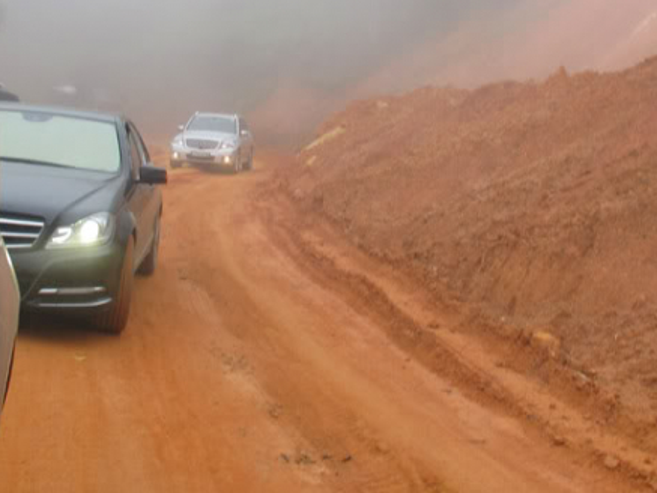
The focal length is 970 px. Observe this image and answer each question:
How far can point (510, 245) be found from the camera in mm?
9624

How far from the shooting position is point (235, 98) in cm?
5439

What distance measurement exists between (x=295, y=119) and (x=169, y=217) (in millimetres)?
32310

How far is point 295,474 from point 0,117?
16.0 feet

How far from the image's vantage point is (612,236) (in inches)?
350

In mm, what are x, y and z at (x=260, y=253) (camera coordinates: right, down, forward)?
(-837, 81, 12071)

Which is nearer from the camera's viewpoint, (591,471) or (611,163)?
(591,471)

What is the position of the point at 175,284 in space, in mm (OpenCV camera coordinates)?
(-1519, 377, 9674)

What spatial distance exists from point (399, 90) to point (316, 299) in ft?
122

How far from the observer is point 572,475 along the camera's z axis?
17.6ft

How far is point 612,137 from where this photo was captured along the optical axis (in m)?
11.6

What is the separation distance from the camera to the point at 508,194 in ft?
36.7

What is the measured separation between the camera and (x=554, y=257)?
8.98 meters

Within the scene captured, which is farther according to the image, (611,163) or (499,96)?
(499,96)

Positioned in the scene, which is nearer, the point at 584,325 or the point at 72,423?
the point at 72,423

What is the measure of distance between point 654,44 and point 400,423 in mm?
28441

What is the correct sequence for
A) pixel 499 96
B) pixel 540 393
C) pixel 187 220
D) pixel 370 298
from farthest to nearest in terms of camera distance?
1. pixel 499 96
2. pixel 187 220
3. pixel 370 298
4. pixel 540 393

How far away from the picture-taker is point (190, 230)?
13.5 meters

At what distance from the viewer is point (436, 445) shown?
5.66 meters

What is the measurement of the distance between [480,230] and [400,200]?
10.9 ft

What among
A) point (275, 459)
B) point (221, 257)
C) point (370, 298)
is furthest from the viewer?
point (221, 257)

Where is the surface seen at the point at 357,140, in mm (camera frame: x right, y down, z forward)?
(624, -2319, 21208)

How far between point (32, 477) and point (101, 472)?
1.10ft
